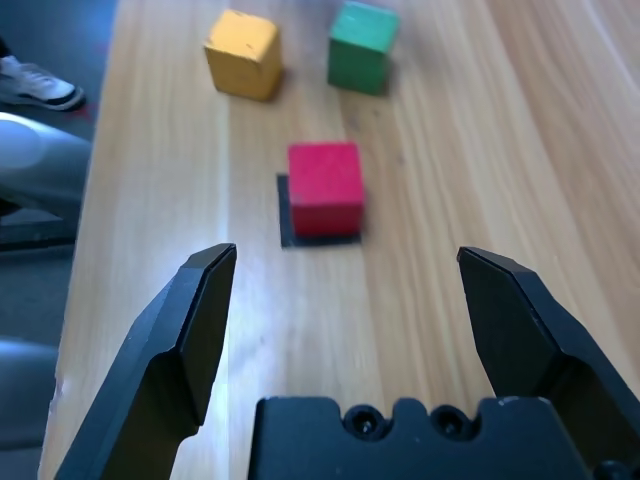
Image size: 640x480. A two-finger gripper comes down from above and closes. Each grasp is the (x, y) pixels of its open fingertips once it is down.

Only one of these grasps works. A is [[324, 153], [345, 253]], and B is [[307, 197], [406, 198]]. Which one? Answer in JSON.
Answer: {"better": "A", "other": "finger_hits_object"}

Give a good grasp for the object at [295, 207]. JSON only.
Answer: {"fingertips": [[273, 201], [374, 199]]}

